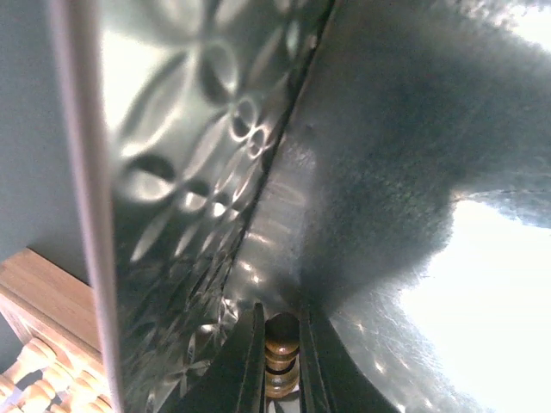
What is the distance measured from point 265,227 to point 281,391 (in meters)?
0.044

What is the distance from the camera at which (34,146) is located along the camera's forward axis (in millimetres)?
124

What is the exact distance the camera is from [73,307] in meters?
0.165

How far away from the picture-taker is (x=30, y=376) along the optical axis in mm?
194

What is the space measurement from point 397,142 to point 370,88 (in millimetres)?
11

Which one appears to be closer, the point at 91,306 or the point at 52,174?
the point at 52,174

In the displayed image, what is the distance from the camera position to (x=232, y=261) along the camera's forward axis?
10.2cm

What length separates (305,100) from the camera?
6.7cm

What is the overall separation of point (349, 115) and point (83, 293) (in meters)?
0.166

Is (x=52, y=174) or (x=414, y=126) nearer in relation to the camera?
(x=414, y=126)

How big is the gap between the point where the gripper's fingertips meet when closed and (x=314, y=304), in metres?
0.011

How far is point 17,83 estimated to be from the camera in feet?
0.352

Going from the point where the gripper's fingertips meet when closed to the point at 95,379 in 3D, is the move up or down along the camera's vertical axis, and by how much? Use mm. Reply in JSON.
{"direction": "down", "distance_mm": 54}

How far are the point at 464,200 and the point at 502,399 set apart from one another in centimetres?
6.0

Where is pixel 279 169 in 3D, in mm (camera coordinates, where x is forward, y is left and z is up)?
(76, -2, 9)

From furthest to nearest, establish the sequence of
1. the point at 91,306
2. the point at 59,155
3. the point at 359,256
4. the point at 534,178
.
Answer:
the point at 91,306, the point at 59,155, the point at 359,256, the point at 534,178

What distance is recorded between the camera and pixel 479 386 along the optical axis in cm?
8.7

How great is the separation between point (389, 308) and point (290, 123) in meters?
0.052

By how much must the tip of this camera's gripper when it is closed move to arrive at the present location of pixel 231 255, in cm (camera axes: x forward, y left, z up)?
(0.2, 1.5, 1.9)

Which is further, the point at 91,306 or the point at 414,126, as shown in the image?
the point at 91,306

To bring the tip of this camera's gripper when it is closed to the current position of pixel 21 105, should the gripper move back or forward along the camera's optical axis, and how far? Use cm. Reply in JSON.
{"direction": "forward", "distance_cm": 1.8}

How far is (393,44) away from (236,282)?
0.081 meters

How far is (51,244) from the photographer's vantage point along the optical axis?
16.8cm

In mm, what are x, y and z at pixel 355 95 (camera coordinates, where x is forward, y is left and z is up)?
(62, -16, 21)

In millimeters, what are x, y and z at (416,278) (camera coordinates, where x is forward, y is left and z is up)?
(77, -33, -16)

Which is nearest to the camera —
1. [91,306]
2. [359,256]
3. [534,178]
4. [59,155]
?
[534,178]

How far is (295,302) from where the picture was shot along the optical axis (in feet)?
0.332
